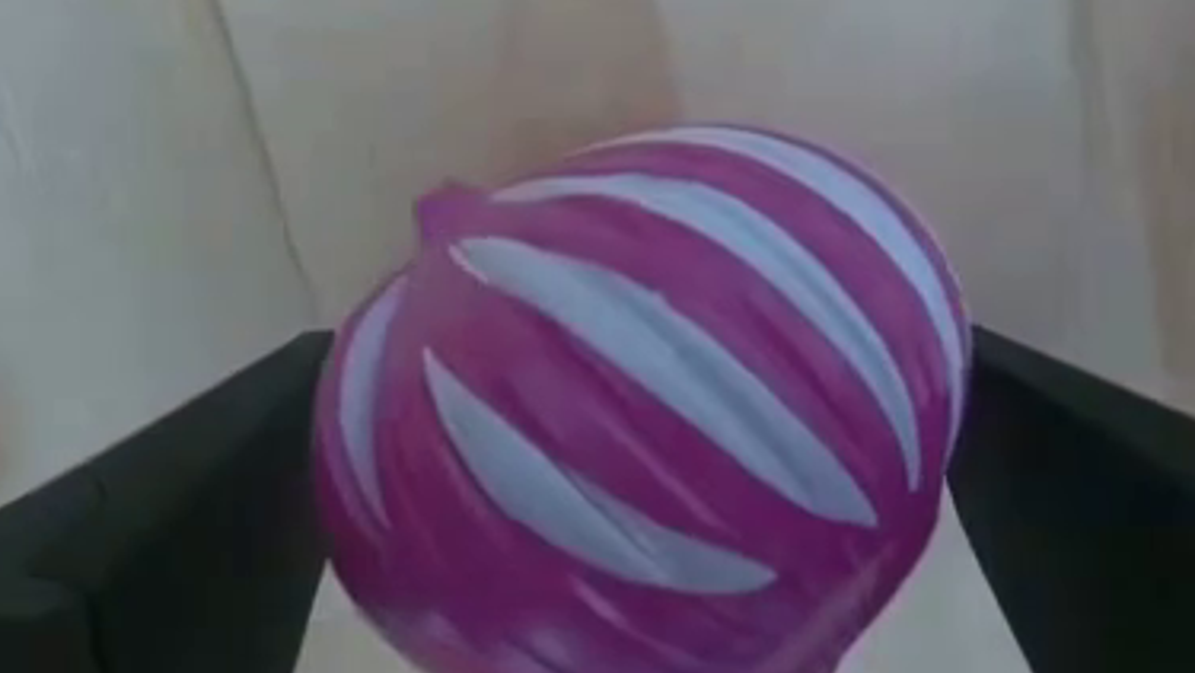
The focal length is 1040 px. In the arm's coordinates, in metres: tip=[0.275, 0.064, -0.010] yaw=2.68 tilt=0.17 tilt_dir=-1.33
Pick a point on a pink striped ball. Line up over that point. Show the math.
Pink striped ball: at (642, 390)
Spot straight below the gripper: (644, 364)
Error right in the image ≈ 0.000 m
Error up in the image ≈ 0.013 m, after correcting for the viewing angle (in raw pixels, the point is below the landing spot)
Image right, in the arm's axes = (cos(yaw), sin(yaw)) = (cos(2.68), sin(2.68)) = (-0.895, 0.445)
Image up, in the arm's axes = (-sin(yaw), cos(yaw)) = (-0.445, -0.895)
Move = error right × image right + error up × image up = 0.000 × (-0.895, 0.445) + 0.013 × (-0.445, -0.895) = (-0.006, -0.012) m
Target = tip + move = (0.275, 0.064) + (-0.006, -0.012) = (0.269, 0.052) m
Distance to move = √((-0.006)² + (-0.012)²) = 0.013 m
Lined up to begin with (within 0.02 m)? 0.013 < 0.02, so yes
